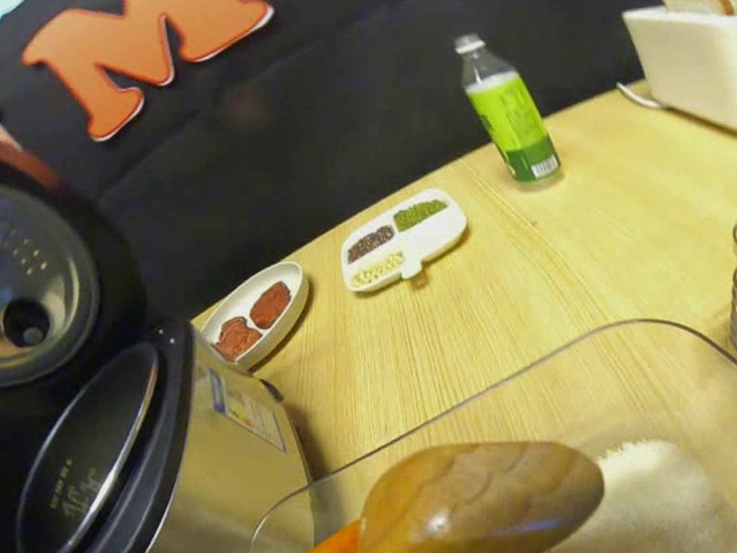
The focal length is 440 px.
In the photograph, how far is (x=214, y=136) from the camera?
1.993ft

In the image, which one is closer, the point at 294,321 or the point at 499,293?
the point at 499,293

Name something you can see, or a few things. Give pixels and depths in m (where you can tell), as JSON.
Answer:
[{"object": "cooker", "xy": [144, 484]}, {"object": "divided dish", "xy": [404, 236], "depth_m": 0.496}, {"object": "wooden table", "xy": [616, 234], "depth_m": 0.317}, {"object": "wooden spoon", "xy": [478, 517]}, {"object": "white toaster", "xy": [724, 57]}, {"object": "green bottle", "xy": [512, 113], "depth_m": 0.378}]

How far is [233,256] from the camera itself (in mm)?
732

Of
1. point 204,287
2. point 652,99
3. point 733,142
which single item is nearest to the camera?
point 733,142

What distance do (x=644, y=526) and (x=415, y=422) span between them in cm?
17.5

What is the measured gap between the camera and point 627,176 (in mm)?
369

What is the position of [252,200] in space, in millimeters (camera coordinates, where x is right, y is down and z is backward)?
(-188, -142, -674)

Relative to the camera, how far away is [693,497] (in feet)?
0.46

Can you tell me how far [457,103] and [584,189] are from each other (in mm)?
292

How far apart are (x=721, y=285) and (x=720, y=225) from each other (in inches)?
2.89

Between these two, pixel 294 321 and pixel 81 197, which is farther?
pixel 294 321

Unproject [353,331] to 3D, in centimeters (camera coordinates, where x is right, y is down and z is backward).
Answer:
(-1.5, 6.1, -42.5)

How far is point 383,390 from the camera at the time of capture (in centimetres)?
33.2

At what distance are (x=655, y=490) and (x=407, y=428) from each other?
0.18 metres

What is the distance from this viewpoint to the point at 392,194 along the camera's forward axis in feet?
2.17

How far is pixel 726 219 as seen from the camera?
0.25 metres

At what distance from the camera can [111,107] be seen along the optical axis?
0.55 metres
